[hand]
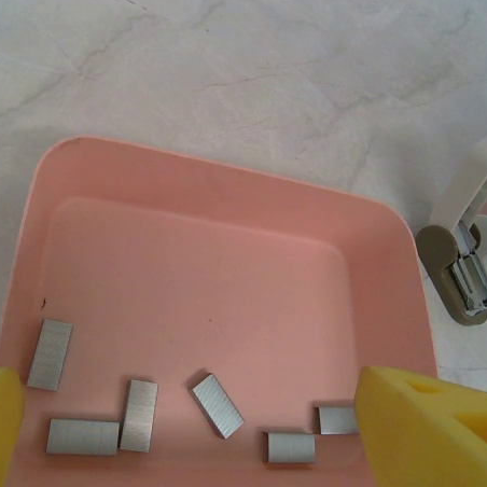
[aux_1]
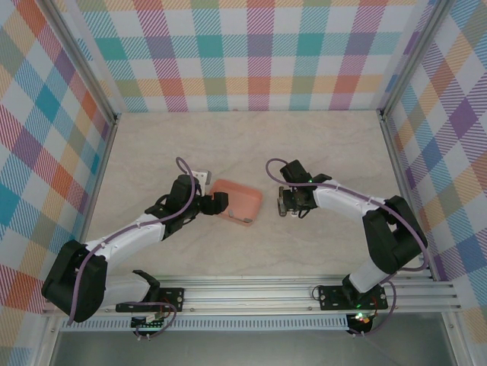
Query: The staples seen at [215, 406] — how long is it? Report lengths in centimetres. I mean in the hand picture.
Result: 3
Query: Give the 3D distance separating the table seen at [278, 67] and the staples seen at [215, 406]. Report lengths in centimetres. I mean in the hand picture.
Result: 22
